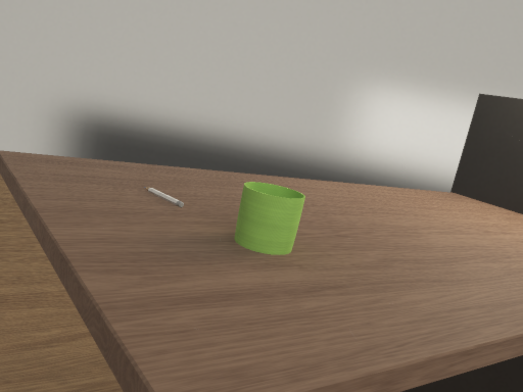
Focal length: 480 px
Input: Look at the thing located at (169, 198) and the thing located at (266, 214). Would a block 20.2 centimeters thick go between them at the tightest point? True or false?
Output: false
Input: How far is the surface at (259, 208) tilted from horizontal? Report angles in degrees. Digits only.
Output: 90
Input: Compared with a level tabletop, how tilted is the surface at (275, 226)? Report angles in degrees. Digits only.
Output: 89
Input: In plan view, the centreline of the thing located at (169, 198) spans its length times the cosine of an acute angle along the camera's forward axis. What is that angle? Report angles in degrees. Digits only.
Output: 50
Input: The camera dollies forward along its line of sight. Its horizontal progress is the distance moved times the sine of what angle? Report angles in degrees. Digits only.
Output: 79
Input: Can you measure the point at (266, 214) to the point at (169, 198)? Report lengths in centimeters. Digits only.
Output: 22.6
